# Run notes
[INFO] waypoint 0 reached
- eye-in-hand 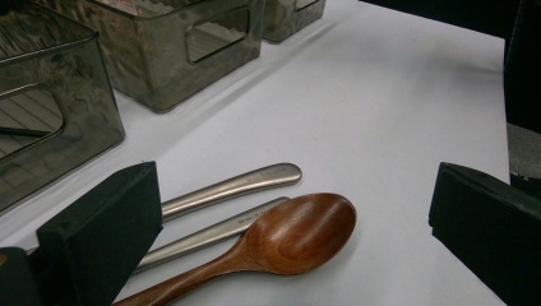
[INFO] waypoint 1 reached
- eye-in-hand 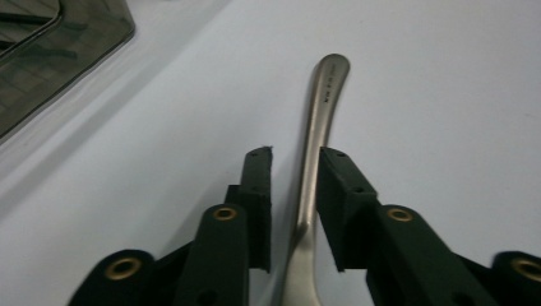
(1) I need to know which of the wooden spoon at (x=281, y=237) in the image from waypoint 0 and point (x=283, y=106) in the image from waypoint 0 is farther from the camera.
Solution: point (x=283, y=106) in the image from waypoint 0
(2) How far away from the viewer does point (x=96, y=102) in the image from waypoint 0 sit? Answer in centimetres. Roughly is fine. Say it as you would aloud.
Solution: seventeen centimetres
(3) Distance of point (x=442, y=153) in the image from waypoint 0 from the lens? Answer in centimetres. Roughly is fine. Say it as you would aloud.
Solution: twenty-four centimetres
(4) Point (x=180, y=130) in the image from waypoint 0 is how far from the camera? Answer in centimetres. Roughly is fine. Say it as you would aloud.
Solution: twenty-two centimetres
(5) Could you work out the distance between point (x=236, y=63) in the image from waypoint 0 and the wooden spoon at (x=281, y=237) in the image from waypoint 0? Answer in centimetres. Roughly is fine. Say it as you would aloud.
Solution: twenty centimetres
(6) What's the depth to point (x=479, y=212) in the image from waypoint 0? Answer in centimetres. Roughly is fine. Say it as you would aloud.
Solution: seven centimetres
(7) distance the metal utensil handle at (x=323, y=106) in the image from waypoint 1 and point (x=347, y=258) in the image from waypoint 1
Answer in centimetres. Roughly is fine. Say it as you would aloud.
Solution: nine centimetres
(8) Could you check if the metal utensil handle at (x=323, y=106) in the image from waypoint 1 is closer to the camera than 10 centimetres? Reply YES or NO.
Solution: NO
